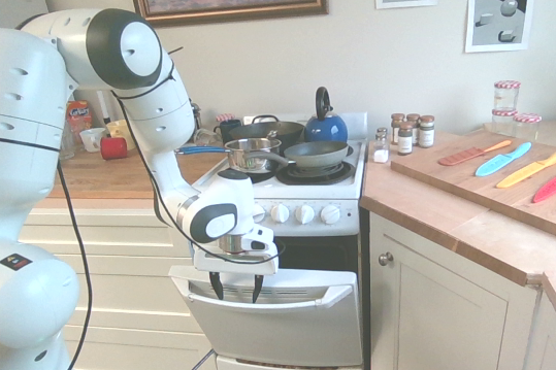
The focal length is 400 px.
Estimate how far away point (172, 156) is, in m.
0.827
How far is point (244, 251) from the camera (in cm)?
93.3
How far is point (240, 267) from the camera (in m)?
0.954
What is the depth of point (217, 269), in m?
0.961
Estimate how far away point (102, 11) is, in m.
0.506
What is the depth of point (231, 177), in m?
0.848
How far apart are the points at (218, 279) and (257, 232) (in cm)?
16.7
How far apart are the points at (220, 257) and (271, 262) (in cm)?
12.2
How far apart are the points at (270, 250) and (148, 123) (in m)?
0.410
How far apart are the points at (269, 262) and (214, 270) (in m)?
0.141
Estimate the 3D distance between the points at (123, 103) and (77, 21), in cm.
16.2
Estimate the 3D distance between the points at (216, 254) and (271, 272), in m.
0.138
